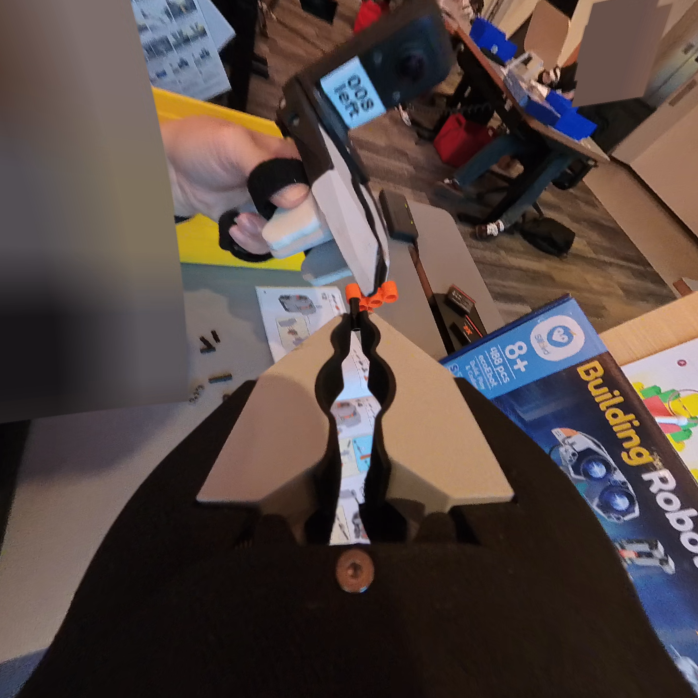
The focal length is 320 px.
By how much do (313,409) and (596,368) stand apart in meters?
0.309

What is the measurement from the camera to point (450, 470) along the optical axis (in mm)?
69

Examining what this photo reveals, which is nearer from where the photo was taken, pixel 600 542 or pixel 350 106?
pixel 600 542

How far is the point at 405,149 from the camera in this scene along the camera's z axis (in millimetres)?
2554

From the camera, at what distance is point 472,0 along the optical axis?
2786 millimetres

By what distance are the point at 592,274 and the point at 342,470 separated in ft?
11.049

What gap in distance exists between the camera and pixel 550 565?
0.053 m

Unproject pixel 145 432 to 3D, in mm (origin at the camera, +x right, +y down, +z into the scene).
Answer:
(-193, 79, 319)

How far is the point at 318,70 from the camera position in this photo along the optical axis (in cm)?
21.3

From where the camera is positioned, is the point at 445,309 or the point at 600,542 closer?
the point at 600,542

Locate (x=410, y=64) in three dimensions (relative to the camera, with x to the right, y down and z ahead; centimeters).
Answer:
(3.9, -17.7, 19.8)

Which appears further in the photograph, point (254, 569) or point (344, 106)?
point (344, 106)

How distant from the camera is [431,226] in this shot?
0.719 meters

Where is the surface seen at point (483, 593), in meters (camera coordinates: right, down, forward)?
(0.020, 0.036, 0.047)

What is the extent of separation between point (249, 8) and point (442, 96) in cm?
299.2

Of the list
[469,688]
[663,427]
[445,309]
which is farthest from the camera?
[445,309]

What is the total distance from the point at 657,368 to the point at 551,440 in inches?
5.39

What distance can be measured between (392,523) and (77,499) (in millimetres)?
291

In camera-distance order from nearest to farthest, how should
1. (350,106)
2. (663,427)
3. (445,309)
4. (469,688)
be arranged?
(469,688)
(350,106)
(663,427)
(445,309)

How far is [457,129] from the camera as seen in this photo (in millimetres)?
2503

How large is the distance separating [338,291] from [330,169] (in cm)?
34.4

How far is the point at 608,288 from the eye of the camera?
277.2 centimetres

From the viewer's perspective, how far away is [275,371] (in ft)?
0.328
